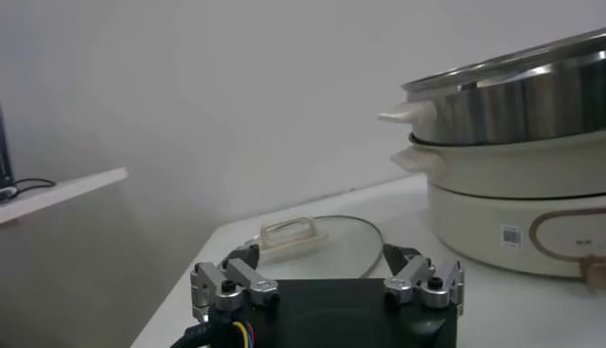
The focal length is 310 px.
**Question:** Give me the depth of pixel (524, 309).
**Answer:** 0.281 meters

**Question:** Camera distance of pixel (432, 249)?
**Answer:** 0.423 meters

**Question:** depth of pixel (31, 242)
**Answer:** 0.783 meters

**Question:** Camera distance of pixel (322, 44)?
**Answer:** 0.677 meters

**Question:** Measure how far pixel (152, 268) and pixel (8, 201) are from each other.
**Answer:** 0.451 meters

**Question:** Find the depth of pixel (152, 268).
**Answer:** 0.809 meters

